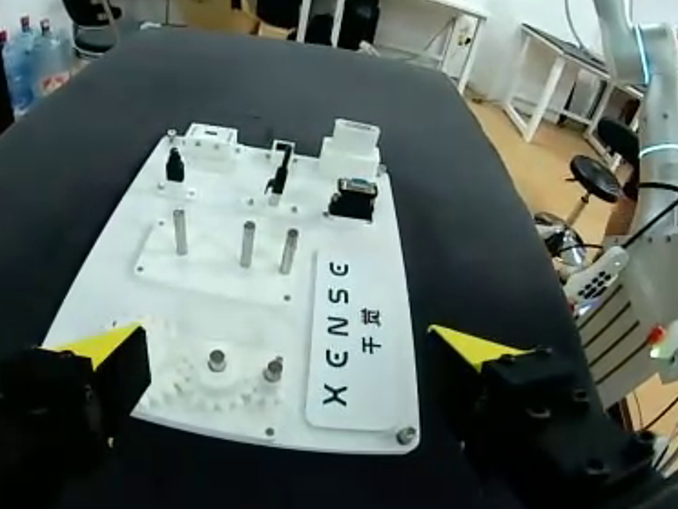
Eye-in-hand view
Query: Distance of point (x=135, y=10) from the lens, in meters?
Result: 2.321
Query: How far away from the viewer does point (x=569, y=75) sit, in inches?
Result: 104.2
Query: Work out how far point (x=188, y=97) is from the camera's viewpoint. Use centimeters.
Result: 47.4
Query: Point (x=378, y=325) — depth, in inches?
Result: 11.0
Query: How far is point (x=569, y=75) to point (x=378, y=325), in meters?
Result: 3.461
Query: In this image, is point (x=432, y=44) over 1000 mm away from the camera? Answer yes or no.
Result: yes
